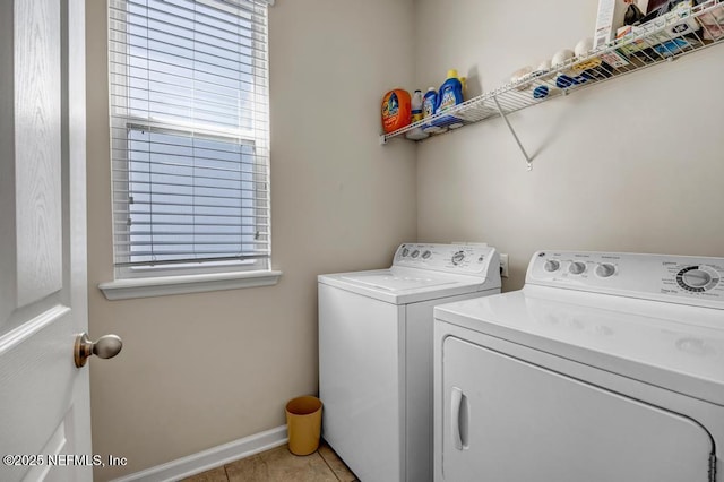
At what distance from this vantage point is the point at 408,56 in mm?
2256

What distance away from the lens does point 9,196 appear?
0.43 m

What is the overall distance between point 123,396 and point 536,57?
239cm

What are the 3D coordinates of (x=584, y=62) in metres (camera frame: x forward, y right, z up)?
(1.24, 0.82, 0.66)

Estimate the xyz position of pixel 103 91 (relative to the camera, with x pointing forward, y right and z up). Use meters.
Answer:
(1.38, -1.07, 0.62)

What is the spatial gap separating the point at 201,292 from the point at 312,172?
847 mm

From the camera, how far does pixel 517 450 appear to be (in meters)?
0.88

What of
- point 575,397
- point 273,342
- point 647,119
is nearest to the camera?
point 575,397

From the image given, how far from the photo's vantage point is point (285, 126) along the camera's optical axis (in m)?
1.79

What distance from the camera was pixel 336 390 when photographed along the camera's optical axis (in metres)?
1.69

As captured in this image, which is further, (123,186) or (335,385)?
(335,385)

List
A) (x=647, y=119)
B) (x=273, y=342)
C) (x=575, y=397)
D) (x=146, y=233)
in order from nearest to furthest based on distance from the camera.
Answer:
(x=575, y=397) < (x=647, y=119) < (x=146, y=233) < (x=273, y=342)

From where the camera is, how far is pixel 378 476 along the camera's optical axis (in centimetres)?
139

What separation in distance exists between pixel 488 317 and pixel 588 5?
134cm

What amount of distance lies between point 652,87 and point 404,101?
3.79 feet

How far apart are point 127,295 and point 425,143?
6.05 ft

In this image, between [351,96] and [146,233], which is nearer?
[146,233]

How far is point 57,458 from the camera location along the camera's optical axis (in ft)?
1.85

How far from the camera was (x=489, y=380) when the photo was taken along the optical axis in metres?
0.94

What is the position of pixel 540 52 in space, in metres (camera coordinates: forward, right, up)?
(1.53, 0.82, 0.86)

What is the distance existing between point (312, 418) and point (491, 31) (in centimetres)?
222

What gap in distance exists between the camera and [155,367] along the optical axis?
1502 millimetres

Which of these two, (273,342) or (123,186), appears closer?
(123,186)
